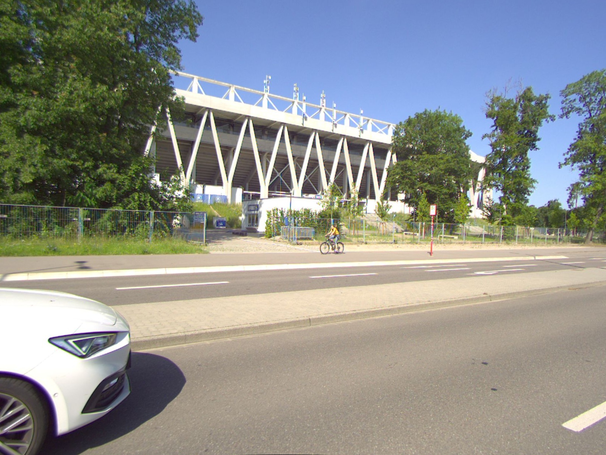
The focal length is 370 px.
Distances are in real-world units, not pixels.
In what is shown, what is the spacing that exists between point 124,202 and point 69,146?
13.0 ft

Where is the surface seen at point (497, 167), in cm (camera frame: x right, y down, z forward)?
(2573, -757, 5073)

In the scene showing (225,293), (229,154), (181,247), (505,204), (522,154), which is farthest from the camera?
(229,154)

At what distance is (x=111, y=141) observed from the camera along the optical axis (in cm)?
2101

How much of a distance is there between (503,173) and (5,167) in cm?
5305

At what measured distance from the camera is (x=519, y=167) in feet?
183

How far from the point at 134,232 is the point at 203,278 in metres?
12.3

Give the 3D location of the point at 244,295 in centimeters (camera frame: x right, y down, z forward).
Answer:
(-121, 133, 755)

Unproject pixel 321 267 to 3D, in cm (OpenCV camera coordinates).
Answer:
(75, 156, 1520)

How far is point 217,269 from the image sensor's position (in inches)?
531

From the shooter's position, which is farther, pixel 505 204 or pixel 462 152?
pixel 462 152

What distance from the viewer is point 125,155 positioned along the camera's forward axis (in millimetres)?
22295

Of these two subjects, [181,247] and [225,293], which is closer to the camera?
[225,293]

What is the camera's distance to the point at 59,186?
68.0 ft

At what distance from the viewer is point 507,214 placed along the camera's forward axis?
5143 cm

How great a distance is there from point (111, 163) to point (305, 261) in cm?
1303

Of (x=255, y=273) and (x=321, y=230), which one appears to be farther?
(x=321, y=230)

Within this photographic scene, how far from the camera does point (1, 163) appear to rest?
18.4 meters

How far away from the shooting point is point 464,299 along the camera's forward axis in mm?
8239

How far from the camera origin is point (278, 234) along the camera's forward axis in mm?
33793

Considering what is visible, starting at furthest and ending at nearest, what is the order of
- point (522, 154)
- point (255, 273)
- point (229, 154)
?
1. point (229, 154)
2. point (522, 154)
3. point (255, 273)

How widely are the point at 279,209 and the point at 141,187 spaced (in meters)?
14.6

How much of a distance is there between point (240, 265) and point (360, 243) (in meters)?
15.9
